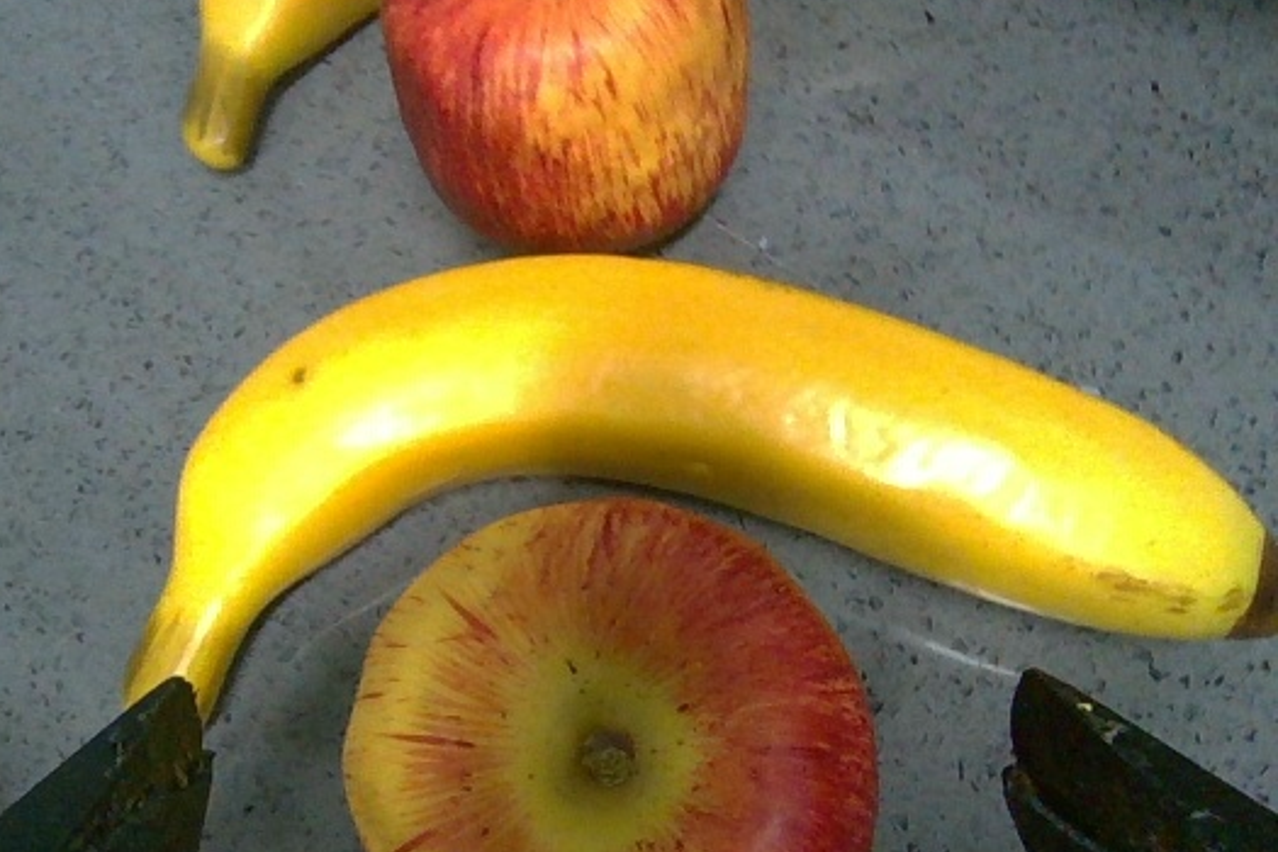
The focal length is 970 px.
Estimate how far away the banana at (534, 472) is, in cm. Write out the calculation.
Physical span: about 16.5 cm
Edges: (178, 499), (1152, 426)
Span in the image = sqrt((1152 - 178)^2 + (499 - 426)^2) = 977 px
Distance = focal length * physical span / span in the image = 970 * 16.5 / 977 = 16.4 cm
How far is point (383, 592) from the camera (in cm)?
19.4
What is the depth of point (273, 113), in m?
0.252
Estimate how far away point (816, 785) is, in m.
0.108
